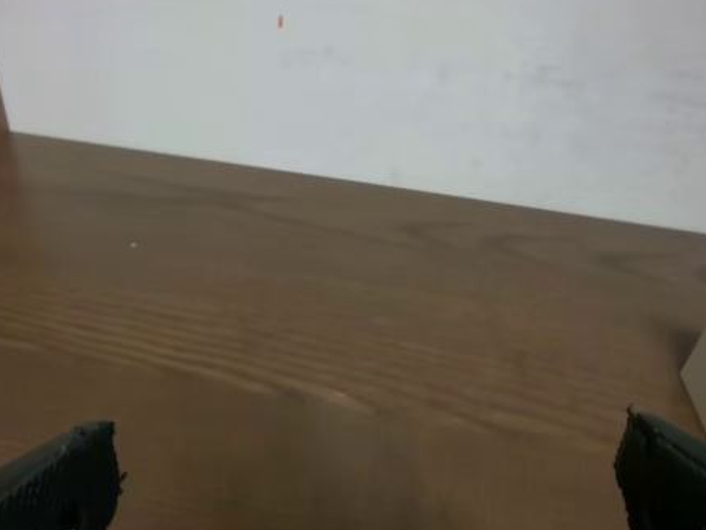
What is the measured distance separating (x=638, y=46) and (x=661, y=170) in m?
0.137

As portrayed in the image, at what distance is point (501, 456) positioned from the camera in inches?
11.90

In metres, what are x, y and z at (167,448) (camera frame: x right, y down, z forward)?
(-0.102, 0.101, 0.290)

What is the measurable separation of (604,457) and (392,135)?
15.72 inches

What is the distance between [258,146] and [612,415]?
47.0 centimetres

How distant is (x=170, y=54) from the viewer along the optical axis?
0.588 metres

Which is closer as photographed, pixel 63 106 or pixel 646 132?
pixel 646 132

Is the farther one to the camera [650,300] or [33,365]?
[650,300]

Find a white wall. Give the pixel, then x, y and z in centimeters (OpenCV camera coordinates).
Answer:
(402, 78), at (5.3, -19.8, 55.7)

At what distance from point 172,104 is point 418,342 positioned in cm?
42.9

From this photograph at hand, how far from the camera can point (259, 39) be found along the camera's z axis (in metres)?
0.562

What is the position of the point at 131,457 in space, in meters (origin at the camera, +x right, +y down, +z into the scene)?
(-0.118, 0.103, 0.283)

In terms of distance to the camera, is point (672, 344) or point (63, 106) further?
point (63, 106)

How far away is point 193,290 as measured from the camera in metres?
0.417

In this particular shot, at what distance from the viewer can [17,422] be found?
0.972ft

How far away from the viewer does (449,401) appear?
337 mm

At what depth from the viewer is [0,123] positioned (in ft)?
2.180

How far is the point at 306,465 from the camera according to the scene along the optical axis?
0.941 feet
